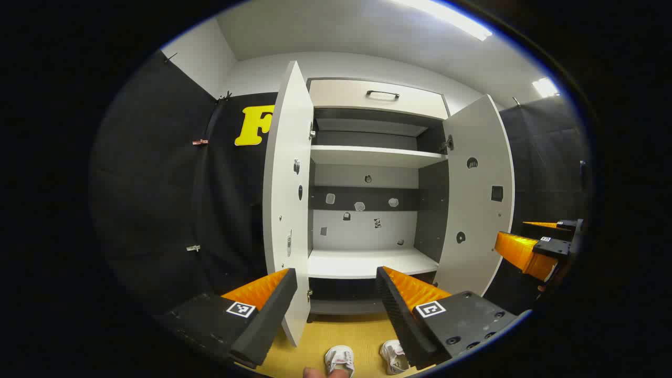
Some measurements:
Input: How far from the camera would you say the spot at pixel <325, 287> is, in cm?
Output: around 63.6 cm
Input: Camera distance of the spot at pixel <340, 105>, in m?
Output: around 0.495 m
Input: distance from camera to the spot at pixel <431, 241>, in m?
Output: around 0.560 m
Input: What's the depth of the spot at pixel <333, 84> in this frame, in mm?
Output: around 513 mm
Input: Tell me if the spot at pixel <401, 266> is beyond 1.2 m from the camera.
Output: nope
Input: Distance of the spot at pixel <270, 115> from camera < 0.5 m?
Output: nope
